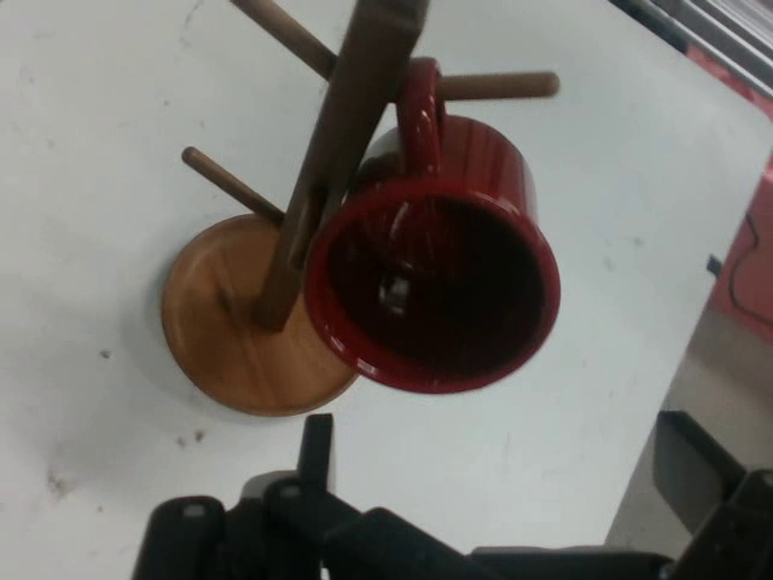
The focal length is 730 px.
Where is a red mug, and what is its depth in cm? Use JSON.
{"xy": [433, 286], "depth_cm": 37.1}
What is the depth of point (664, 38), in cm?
97.1
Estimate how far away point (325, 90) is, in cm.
60.6
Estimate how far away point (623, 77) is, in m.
0.703
